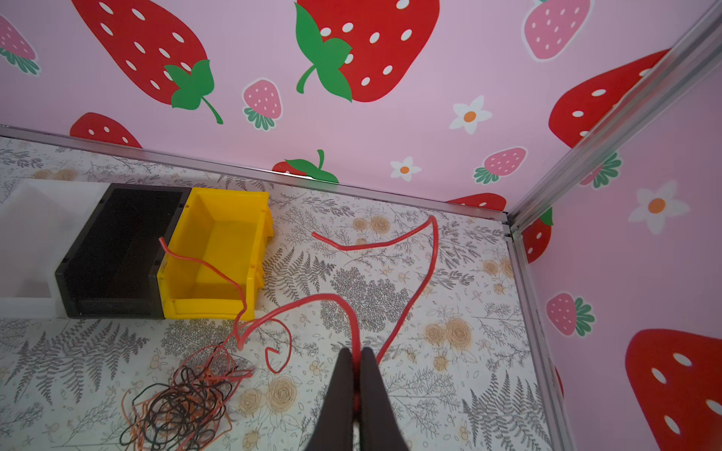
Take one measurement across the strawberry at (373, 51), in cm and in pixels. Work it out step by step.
Real size ≈ 16.8 cm
Opposite edges: (301, 51), (420, 51)
Size in the image = 420 - 301 = 119 px
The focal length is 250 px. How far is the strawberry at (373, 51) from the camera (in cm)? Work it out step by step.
Distance = focal length * real size / size in the image = 250 * 16.8 / 119 = 35.3 cm
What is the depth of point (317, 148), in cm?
49.9
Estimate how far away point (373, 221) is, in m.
0.504
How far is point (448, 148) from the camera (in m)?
0.463
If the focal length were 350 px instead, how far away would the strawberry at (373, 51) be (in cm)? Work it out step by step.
Distance = focal length * real size / size in the image = 350 * 16.8 / 119 = 49.4 cm
